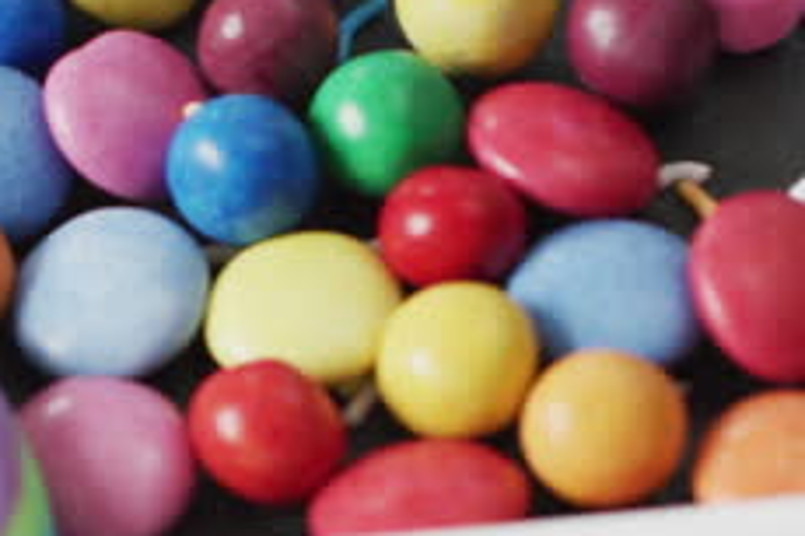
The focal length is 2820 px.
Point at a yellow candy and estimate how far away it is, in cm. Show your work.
Pixel: (302, 306)
Opposite edges: (208, 313), (397, 299)
Span in pixels = √((397 − 208)² + (313 − 299)²) = 190 px
Physical span ≈ 1.4 cm
Distance from the camera = focal length × physical span / span in pixels = 2820 × 1.4 / 190 = 20.8 cm
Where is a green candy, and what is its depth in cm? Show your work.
Pixel: (386, 120)
Opposite edges: (316, 138), (460, 99)
Span in pixels = √((460 − 316)² + (138 − 99)²) = 149 px
Physical span ≈ 1.2 cm
Distance from the camera = focal length × physical span / span in pixels = 2820 × 1.2 / 149 = 22.7 cm
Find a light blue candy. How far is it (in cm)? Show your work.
Pixel: (110, 296)
Opposite edges: (15, 331), (204, 257)
Span in pixels = √((204 − 15)² + (331 − 257)²) = 203 px
Physical span ≈ 1.5 cm
Distance from the camera = focal length × physical span / span in pixels = 2820 × 1.5 / 203 = 20.8 cm
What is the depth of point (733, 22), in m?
0.231
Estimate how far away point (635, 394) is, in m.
0.202
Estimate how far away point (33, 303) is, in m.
0.213
